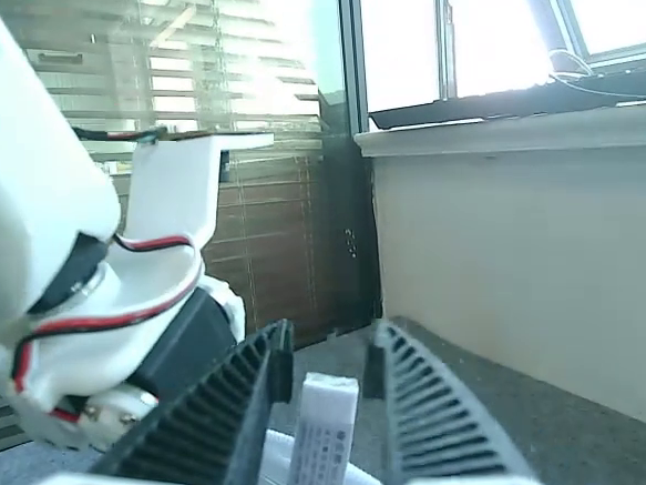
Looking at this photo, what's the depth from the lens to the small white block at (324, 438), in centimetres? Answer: ~12.7 cm
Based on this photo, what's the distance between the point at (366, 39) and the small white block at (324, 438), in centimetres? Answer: ~65.2 cm
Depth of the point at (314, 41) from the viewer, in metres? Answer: ~0.672 m
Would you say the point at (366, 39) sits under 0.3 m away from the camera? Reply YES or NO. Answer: NO
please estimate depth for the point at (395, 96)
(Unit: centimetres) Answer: ~72.6 cm
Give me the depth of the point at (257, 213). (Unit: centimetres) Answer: ~66.2 cm
